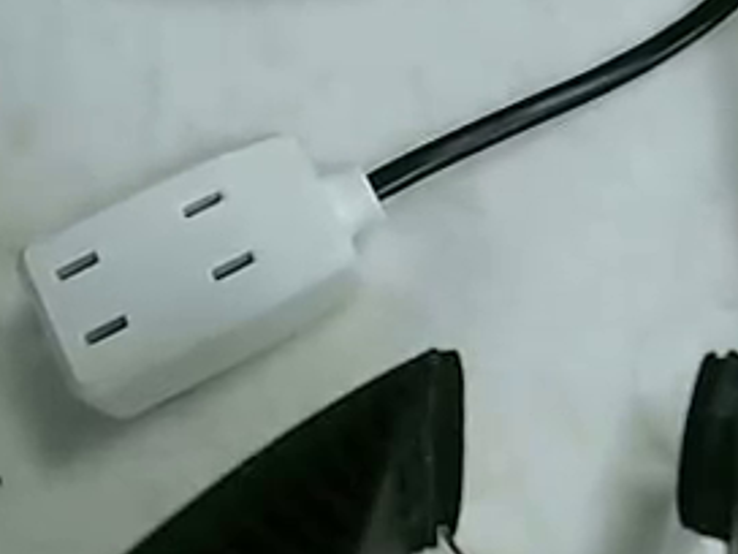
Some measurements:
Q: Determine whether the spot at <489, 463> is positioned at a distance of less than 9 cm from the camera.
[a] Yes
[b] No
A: [b]
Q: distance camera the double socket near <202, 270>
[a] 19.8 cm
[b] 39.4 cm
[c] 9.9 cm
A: [a]
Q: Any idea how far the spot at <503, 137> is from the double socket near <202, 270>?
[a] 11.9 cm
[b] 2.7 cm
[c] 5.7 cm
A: [c]
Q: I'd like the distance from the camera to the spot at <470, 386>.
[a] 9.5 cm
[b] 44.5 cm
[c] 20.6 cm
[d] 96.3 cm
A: [c]
